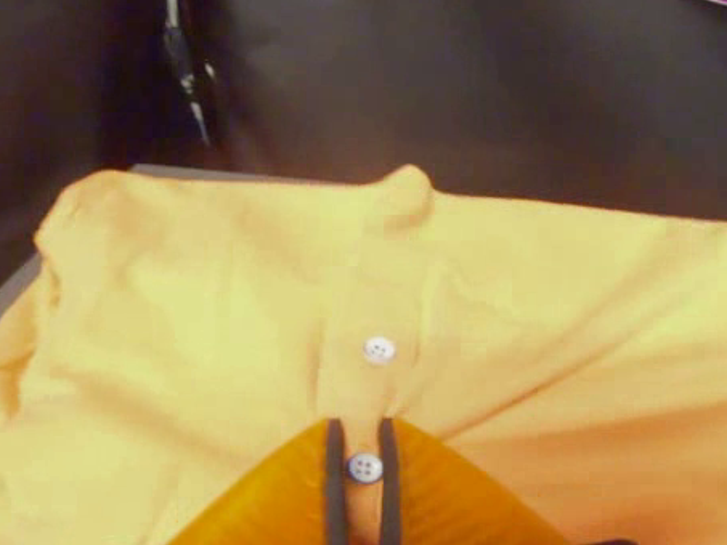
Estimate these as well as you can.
range to the spot at pixel column 491, row 165 (cm) ... 49.0
camera depth of the spot at pixel column 29, row 109 (cm) ... 33.1
the spot at pixel column 288, row 74 depth (cm) ... 48.0
the spot at pixel column 405, row 157 z distance from camera (cm) ... 51.4
